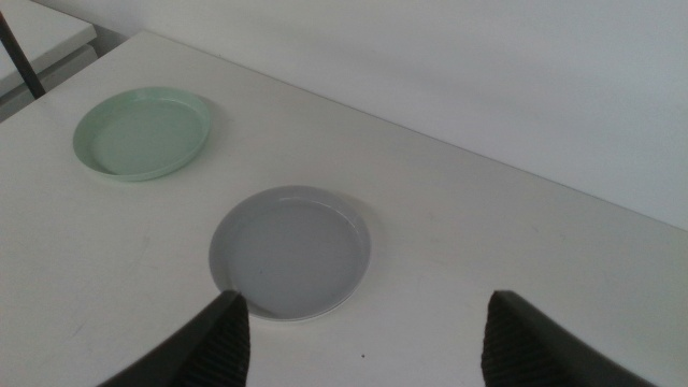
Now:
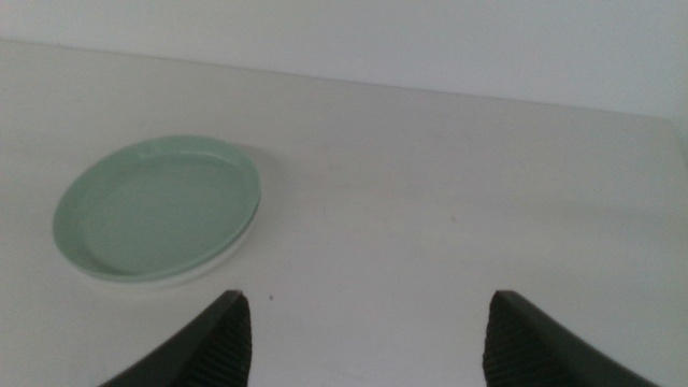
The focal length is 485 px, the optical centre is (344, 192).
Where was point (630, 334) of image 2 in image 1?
out of view
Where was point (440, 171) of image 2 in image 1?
[529, 270]
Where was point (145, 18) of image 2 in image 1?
[299, 58]
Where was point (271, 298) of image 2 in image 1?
[364, 357]
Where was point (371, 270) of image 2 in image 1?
[448, 354]
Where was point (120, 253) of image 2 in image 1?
[255, 284]
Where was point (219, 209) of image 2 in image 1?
[335, 263]
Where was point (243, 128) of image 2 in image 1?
[364, 183]
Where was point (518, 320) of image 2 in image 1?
on the gripper
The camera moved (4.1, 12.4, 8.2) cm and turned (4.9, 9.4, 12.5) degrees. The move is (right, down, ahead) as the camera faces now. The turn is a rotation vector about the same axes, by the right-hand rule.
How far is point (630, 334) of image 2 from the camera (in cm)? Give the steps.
Match in image 1: out of view, so can't triangulate
Depth by eye ≈ 38.2 cm
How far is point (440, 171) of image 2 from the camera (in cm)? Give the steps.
Match in image 1: (529, 270)
Lens distortion: small
Corrected for the turn = (529, 270) rotated by (-4.9, -9.4, -12.5) degrees = (461, 276)
Shift in y = 276 - 171 = 105 px
Pixels from centre = 276 - 192 = 84 px
Depth = (focal length · move down - pixels from centre · move ahead) / shift = (485 · 12.4 - 84 · 8.2) / 105 = (6014 - 688.8) / 105 = 5325.2 / 105 = 50.7 cm
